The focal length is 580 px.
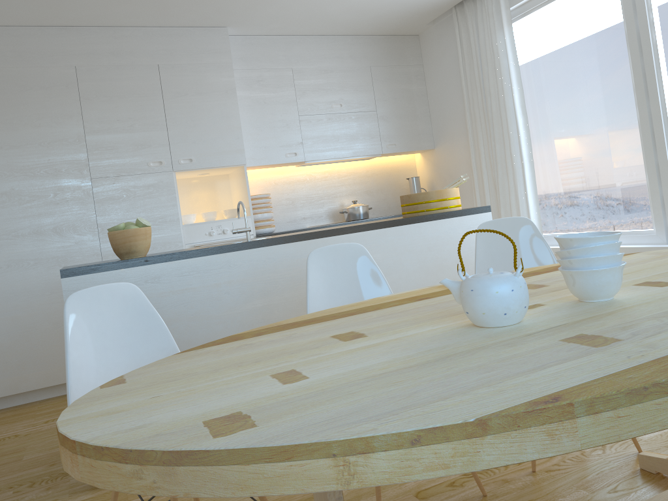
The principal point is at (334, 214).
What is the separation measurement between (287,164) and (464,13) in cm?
205

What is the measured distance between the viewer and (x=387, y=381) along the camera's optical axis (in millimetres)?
958

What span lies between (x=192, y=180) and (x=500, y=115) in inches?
107

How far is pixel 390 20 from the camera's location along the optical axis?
5.22 meters

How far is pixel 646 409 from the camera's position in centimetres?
78

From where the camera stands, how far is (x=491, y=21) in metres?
4.70

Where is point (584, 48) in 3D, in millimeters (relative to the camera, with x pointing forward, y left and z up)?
(4111, -1781, 1178)

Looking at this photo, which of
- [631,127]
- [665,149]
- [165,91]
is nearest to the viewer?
[665,149]

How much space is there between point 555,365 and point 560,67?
3.90 meters

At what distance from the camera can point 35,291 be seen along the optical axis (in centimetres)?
412

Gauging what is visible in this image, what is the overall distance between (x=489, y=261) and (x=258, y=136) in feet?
9.78

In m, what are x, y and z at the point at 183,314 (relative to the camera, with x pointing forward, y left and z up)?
(2.77, 0.72, -0.48)

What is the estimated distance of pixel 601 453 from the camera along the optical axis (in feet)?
7.07

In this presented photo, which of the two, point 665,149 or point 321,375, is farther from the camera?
point 665,149

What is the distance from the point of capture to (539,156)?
4.64 m

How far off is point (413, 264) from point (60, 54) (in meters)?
3.05

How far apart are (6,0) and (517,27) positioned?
373 centimetres

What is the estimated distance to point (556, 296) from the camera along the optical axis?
1495 mm

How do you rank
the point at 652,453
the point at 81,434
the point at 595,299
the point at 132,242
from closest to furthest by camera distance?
the point at 81,434 → the point at 595,299 → the point at 652,453 → the point at 132,242

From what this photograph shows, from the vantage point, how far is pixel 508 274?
1.26 metres

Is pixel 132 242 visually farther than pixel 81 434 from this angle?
Yes

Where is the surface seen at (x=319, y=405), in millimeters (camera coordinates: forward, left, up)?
(886, 22, -294)
